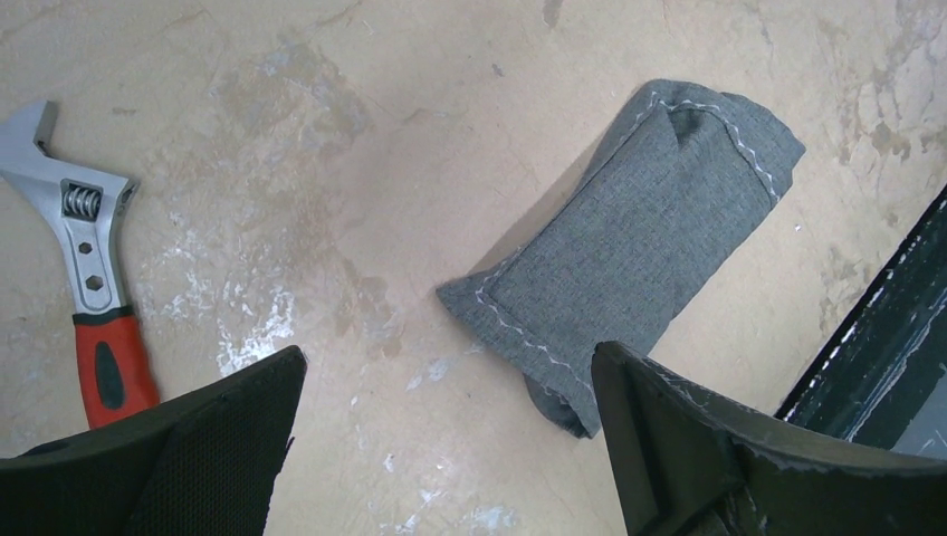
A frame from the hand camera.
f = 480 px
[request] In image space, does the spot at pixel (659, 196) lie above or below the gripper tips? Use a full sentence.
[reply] The spot at pixel (659, 196) appears above the gripper tips in the frame.
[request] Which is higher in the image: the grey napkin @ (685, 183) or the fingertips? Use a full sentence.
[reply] In the image, the grey napkin @ (685, 183) appears higher than the fingertips.
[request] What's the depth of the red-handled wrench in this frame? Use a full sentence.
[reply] The depth of the red-handled wrench is 27.2 centimeters.
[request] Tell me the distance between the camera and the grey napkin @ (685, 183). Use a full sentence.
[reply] Along the camera's viewing axis, the grey napkin is 35.4 centimeters out.
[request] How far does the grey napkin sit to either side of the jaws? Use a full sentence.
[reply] The horizontal offset in the image from the tool tip to the grey napkin is 15.9 centimeters to the right.
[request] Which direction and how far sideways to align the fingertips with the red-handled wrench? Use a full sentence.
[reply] The arm's lateral step to align the jaws with the red-handled wrench is 22.1 centimeters to the left.
